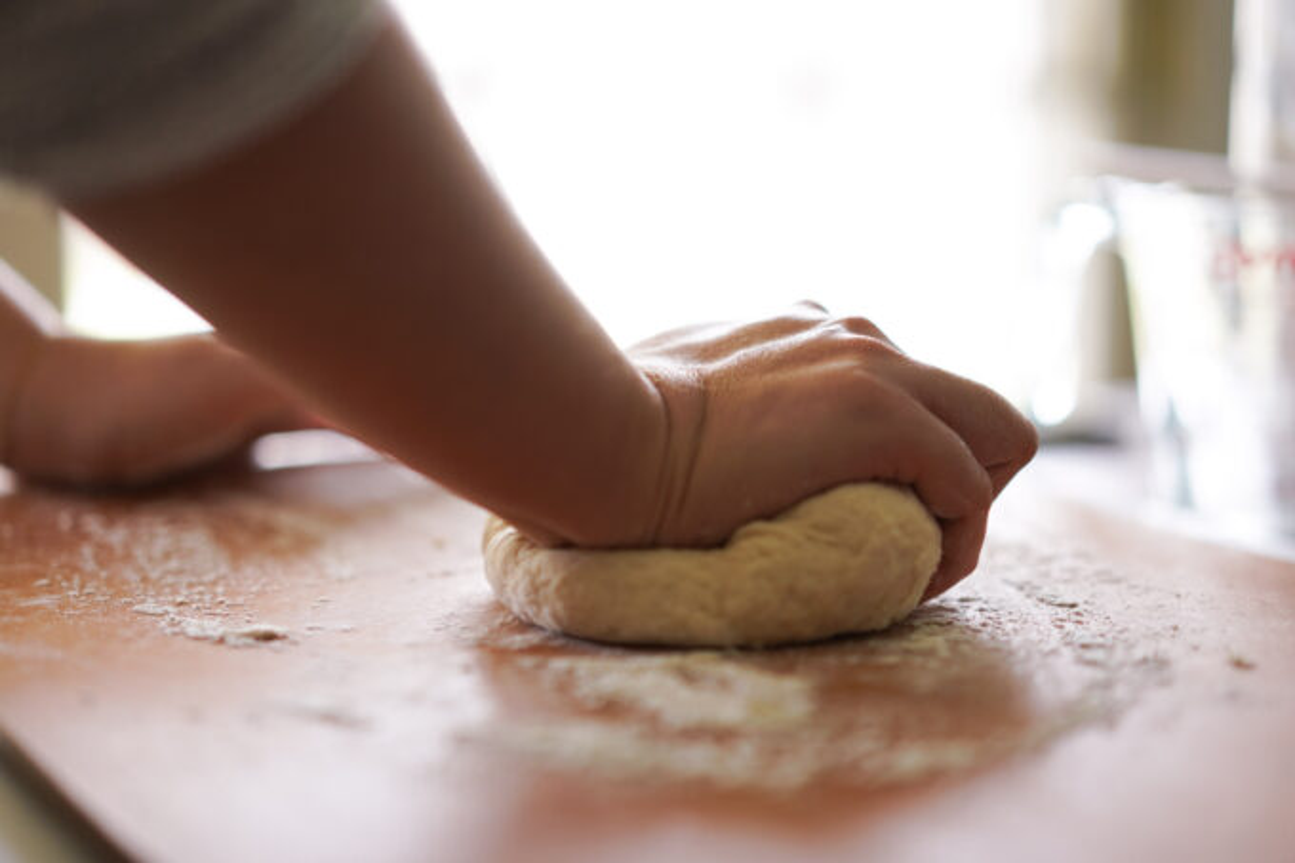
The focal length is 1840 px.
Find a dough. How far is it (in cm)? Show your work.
Location: (734, 578)
Edge pixels: (501, 597), (939, 555)
Span in the image = √((939 - 501)² + (597 - 555)²) = 440 px
Physical span ≈ 15.0 cm
Distance = focal length × physical span / span in the image = 1840 × 15.0 / 440 = 62.7 cm
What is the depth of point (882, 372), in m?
0.630
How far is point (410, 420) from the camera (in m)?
0.551
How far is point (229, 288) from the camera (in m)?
0.509
